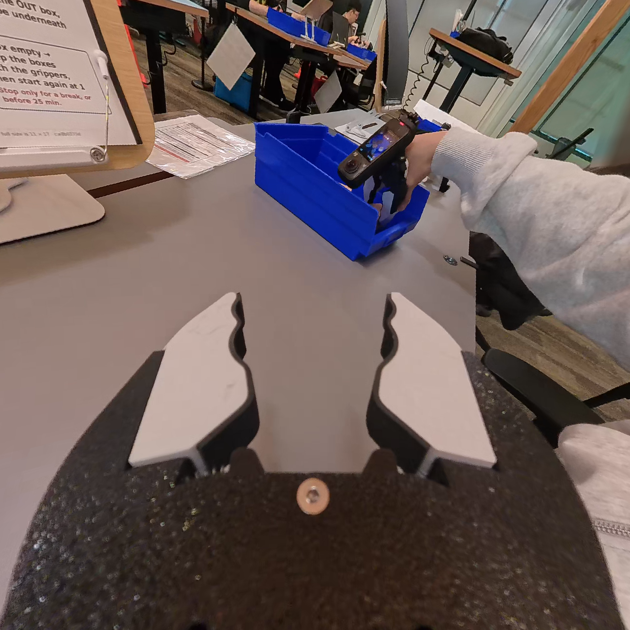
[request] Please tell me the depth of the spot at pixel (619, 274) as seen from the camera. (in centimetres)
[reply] 29.1
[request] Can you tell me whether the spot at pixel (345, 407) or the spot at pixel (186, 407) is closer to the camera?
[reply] spot at pixel (186, 407)
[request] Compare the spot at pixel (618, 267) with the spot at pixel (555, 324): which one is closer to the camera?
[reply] spot at pixel (618, 267)
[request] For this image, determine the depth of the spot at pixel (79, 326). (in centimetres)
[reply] 25.0
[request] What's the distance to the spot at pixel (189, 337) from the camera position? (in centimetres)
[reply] 9.4
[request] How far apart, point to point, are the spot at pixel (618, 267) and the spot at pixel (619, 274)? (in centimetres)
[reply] 0.8
